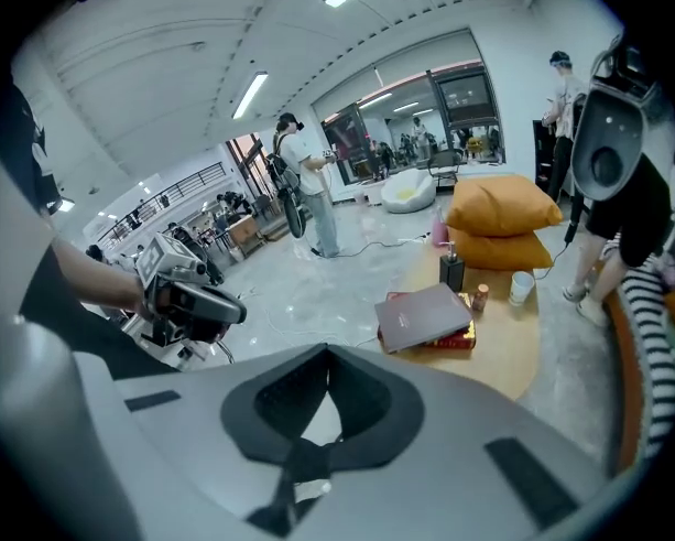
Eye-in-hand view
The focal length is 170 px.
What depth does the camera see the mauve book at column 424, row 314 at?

1.4 ft

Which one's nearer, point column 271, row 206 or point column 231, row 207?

point column 231, row 207

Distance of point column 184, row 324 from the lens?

0.6 ft

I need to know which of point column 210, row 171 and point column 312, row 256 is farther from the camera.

point column 210, row 171

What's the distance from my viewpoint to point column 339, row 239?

7.9 ft

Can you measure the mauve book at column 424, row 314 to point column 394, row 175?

9.5 ft

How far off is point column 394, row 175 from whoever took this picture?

8.5 ft

